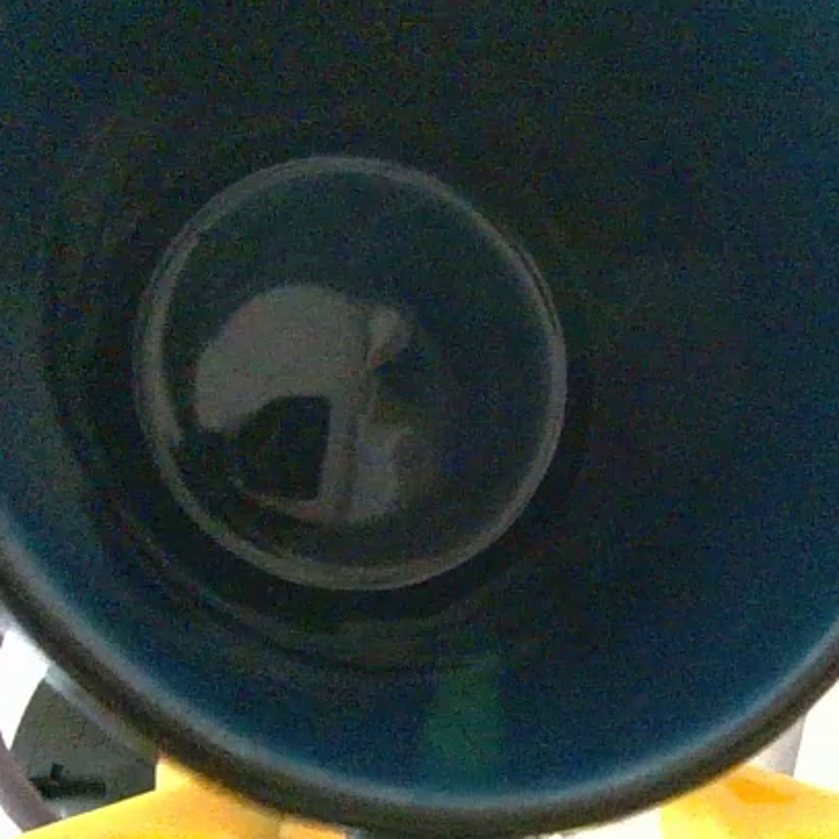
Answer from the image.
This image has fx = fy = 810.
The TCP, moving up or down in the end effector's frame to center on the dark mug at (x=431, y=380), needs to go 3.2 centimeters up.
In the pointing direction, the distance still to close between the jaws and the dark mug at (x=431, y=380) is 5.2 centimeters.
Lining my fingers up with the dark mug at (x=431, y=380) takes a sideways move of 1.2 centimeters left.
